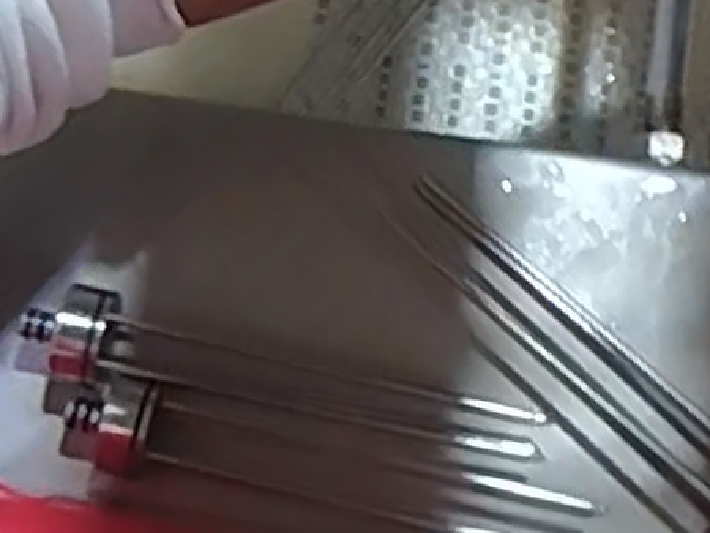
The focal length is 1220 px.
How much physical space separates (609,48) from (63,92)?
365 millimetres

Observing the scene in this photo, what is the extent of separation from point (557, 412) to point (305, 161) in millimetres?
139

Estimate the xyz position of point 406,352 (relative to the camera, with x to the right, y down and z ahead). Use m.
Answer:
(0.020, 0.033, 0.475)

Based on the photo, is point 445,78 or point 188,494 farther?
point 445,78

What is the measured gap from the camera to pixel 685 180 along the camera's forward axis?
1.606 feet

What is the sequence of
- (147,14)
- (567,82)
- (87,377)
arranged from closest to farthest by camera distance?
(147,14), (87,377), (567,82)

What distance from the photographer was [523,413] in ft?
1.512

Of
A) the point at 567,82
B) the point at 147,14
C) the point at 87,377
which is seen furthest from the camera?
the point at 567,82

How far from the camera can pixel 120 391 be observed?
1.454ft

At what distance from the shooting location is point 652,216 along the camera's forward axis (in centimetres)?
48.3

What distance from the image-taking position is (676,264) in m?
0.479

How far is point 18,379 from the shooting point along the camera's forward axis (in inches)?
18.89

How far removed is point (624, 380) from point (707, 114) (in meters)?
0.232

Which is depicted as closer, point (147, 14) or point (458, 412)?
point (147, 14)

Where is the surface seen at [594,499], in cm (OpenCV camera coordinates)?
(8.8, 8.5, 45.7)

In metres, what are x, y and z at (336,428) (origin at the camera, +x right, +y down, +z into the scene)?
(-0.007, 0.060, 0.459)

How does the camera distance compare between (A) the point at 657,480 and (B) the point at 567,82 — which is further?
(B) the point at 567,82

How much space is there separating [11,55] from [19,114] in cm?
2.9

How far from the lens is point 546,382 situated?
18.47 inches

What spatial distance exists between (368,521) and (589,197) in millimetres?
152

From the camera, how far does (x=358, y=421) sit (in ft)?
1.513

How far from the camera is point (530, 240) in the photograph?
47.9 cm

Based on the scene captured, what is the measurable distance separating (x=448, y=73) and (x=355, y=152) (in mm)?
186
